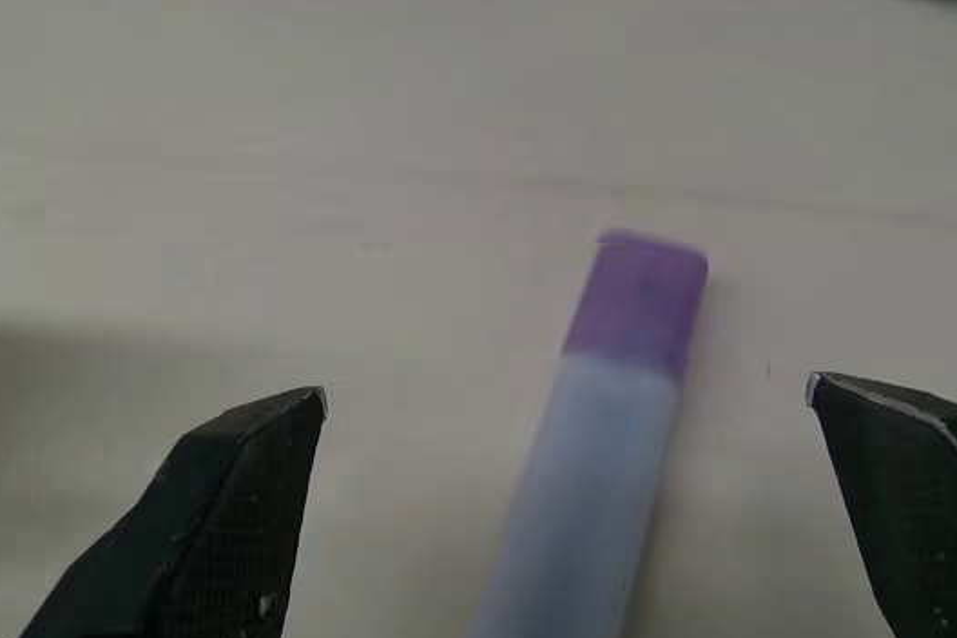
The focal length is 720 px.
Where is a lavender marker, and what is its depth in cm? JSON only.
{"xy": [582, 530], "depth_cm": 13.0}
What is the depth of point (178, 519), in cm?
6.5
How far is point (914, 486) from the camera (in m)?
0.078
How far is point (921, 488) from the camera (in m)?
0.077
